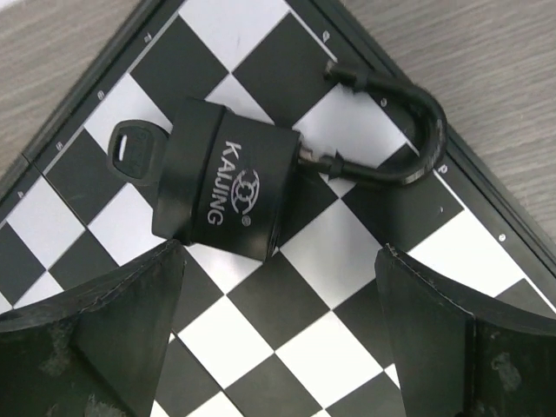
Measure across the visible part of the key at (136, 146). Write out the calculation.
Physical size ≈ 2.9 cm
Opposite edges: (129, 182), (142, 121)
Size in pixels = √((142 − 129)² + (182 − 121)²) = 62 px
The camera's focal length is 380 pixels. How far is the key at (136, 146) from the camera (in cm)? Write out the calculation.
Distance from the camera = focal length × physical size ÷ size in pixels = 380 × 2.9 ÷ 62 = 17.8 cm
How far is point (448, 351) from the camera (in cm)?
8.5
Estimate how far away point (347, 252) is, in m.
0.164
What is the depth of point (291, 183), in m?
0.152
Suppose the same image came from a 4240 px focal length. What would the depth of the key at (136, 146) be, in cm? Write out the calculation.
Distance from the camera = focal length × physical size ÷ size in pixels = 4240 × 2.9 ÷ 62 = 198.3 cm
